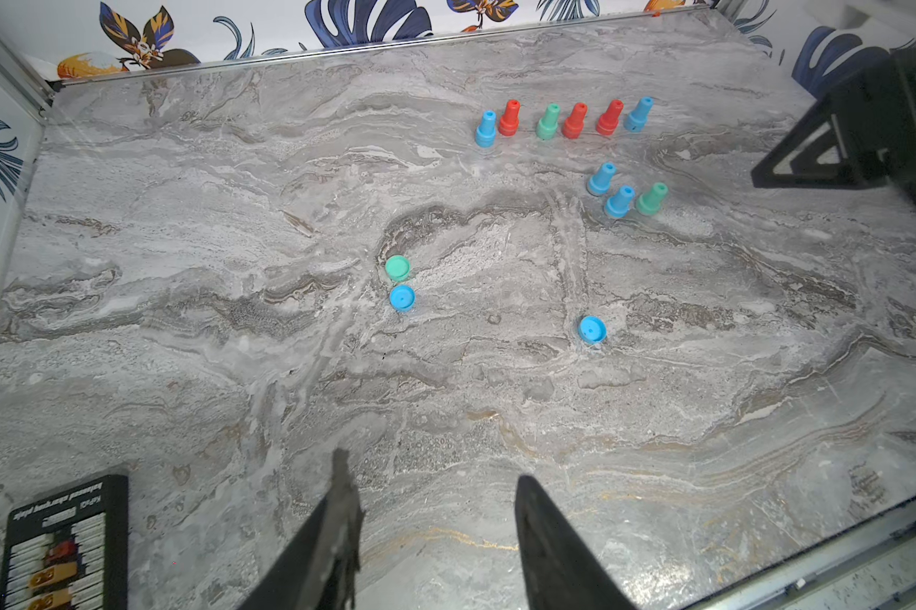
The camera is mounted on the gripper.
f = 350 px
end-effector offset to the black label card at [65, 551] ... left by 260 millimeters, down by 173 millimeters, forward by 83 millimeters
